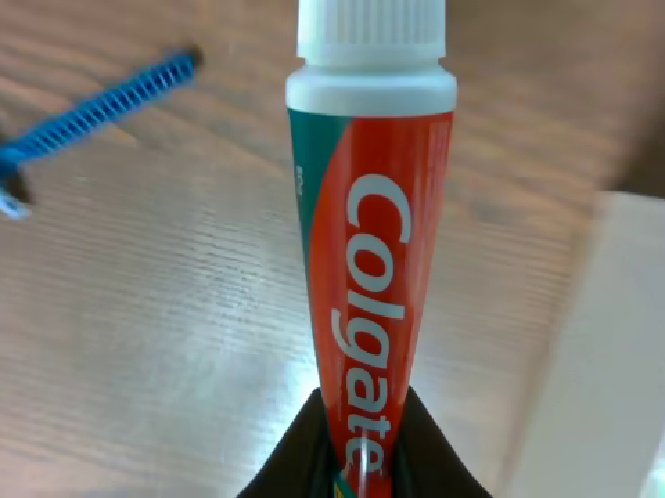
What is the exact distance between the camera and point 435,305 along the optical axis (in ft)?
0.754

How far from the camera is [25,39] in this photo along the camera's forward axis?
0.204 m

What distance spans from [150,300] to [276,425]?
0.311 feet

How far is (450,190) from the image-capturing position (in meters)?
0.216

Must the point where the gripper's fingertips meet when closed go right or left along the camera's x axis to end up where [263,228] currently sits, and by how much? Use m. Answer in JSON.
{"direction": "left", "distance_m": 0.037}

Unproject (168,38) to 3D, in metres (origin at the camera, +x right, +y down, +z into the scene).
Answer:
(-0.073, -0.094, 0.202)

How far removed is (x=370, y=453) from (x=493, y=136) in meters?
0.179

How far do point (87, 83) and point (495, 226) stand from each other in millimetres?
202

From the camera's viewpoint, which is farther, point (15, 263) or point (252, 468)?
point (252, 468)

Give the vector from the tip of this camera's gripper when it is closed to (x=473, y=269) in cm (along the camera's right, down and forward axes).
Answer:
(6.8, -2.4, 13.0)

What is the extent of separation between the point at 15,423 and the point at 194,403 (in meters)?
0.098

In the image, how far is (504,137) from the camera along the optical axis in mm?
210

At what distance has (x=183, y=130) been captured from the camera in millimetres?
212

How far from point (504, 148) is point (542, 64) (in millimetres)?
41

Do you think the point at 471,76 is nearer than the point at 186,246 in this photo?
Yes

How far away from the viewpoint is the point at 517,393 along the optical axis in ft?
0.790

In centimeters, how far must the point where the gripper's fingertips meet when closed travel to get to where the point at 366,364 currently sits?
3.5

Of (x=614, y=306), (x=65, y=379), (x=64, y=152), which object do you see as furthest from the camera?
(x=65, y=379)

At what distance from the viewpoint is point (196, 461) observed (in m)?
0.253

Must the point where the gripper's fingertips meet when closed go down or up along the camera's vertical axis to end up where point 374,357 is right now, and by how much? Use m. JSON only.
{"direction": "up", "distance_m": 0.018}

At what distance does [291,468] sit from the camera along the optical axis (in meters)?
0.061

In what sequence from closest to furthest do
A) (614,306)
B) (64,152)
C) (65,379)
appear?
(614,306), (64,152), (65,379)

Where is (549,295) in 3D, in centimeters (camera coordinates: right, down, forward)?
(11.2, 2.4, 22.8)

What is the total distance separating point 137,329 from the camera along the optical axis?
9.26 inches

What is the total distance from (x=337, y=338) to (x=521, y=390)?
0.702 feet

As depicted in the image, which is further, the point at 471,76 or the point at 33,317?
the point at 33,317

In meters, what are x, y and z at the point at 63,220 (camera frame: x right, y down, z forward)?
(-0.130, -0.014, 0.223)
